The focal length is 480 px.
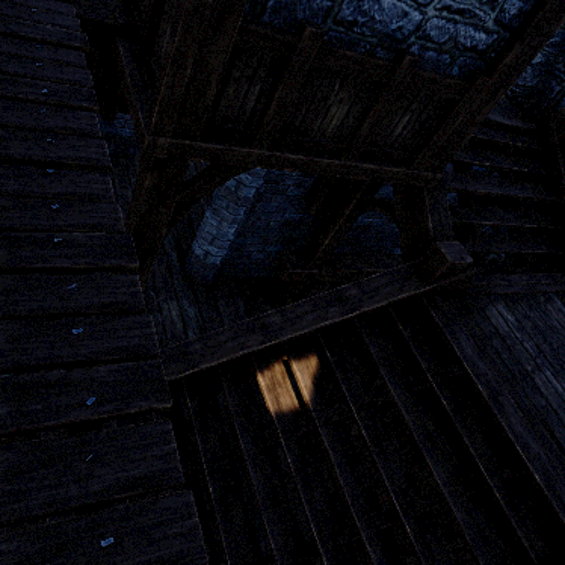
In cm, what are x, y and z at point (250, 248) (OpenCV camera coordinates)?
(-58, -59, 814)

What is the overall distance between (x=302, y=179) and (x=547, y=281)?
3.70 meters

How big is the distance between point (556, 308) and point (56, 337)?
21.4ft

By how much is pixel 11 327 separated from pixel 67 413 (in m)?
0.47

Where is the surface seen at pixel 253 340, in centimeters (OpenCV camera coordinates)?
(-33, 61, 514)

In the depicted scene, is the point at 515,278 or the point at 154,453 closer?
the point at 154,453

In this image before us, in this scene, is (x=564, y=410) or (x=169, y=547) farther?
(x=564, y=410)

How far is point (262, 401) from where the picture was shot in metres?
7.34

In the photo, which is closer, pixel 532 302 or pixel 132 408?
pixel 132 408

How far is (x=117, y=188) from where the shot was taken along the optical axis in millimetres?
8891

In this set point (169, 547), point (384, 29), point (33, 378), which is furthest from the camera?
point (384, 29)

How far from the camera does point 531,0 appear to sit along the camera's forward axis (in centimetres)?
422

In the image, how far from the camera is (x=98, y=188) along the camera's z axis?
280 centimetres

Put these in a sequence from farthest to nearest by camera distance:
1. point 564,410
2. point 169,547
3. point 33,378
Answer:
point 564,410 → point 33,378 → point 169,547

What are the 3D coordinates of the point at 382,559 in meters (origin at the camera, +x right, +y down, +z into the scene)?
(0.83, 2.33, 4.25)

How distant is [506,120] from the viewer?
733 centimetres

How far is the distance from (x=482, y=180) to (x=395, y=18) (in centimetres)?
354

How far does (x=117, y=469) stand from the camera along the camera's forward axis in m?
1.88

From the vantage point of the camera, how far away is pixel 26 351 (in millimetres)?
2005

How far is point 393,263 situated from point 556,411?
4186 mm

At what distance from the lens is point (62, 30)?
373 cm

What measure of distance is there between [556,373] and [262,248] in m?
4.57

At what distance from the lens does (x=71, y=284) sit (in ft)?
7.57
